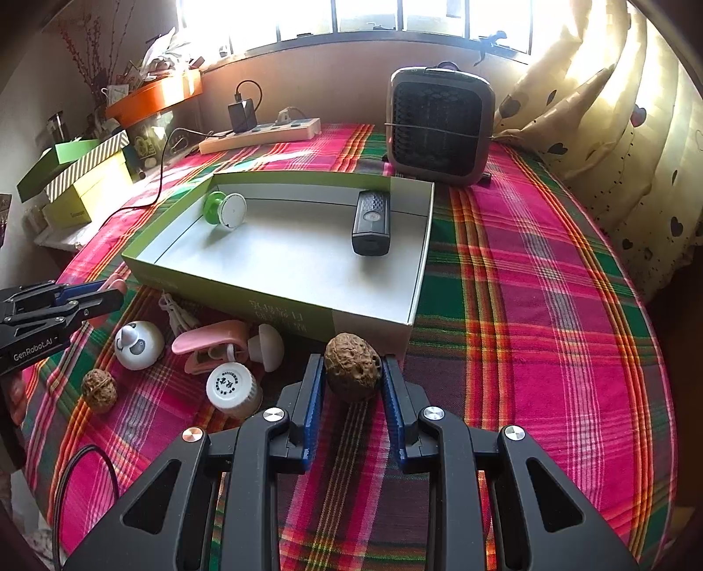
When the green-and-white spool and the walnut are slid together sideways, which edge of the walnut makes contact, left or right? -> left
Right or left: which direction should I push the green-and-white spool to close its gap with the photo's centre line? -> right
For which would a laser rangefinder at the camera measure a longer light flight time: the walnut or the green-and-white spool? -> the green-and-white spool
